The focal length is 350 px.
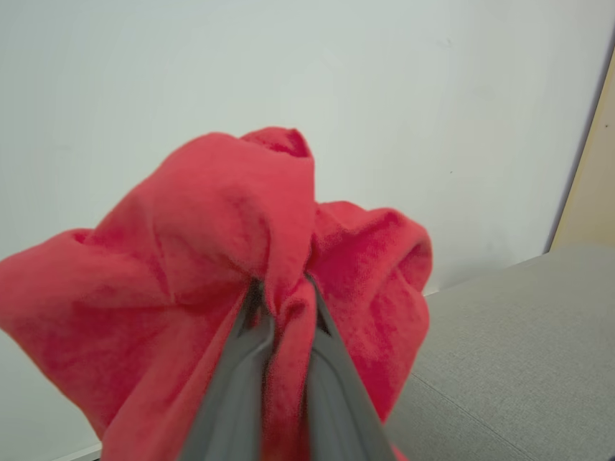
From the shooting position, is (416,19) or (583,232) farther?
(583,232)

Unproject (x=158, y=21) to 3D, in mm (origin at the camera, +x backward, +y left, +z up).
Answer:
(-488, 209, 296)

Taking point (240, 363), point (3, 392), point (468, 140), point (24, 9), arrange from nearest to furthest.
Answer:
point (240, 363)
point (24, 9)
point (3, 392)
point (468, 140)

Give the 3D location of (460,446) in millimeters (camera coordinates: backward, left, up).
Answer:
(-441, -197, -278)

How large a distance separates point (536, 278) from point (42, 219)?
3.070 ft

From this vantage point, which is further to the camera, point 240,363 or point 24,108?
point 24,108

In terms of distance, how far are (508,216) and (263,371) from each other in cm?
142.1

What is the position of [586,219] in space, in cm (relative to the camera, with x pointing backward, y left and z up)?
(-137.7, -104.2, 3.8)

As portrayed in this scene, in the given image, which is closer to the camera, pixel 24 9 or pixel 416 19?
pixel 24 9

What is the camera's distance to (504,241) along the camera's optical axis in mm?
1343

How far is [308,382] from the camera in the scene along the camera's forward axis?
73 millimetres

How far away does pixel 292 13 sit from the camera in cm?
60.8

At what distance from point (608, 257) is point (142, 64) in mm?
1098

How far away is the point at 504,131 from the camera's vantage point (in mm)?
1115

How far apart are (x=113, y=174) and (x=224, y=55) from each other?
10.04 inches

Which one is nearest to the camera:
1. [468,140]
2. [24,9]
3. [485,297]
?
[24,9]

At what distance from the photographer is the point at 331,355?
0.249 feet

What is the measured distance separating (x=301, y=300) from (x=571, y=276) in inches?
35.93

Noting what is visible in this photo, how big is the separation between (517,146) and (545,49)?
0.286m

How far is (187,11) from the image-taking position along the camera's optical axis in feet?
1.670

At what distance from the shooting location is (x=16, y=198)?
43.4cm

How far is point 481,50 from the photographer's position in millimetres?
937

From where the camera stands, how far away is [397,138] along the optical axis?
846 mm
